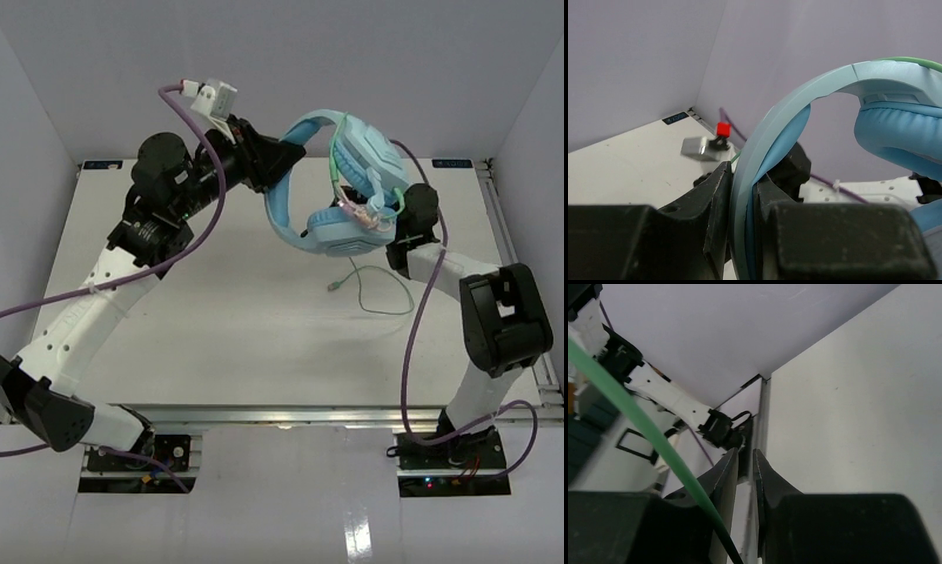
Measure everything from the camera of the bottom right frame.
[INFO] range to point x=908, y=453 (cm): 34
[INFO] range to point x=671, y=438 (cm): 106
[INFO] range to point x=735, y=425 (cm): 76
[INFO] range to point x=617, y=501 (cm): 3
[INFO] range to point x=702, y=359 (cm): 82
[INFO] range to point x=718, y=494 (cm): 8
